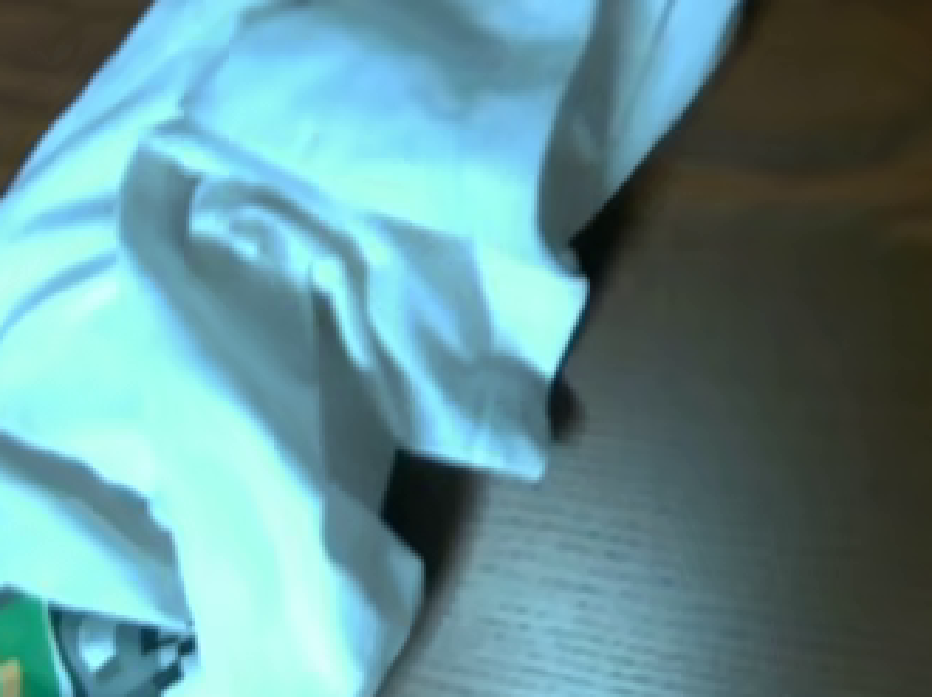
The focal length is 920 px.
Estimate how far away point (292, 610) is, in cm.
24.1
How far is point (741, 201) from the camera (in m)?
0.22
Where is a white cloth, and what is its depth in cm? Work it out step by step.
Position in the image: (43, 512)
Edges: (74, 108), (405, 636)
Apparent size = sqrt((405 - 74)^2 + (636 - 108)^2) = 623 px
Real size ≈ 18.5 cm
Distance = focal length * real size / apparent size = 920 * 18.5 / 623 = 27.3 cm
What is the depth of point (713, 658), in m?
0.26
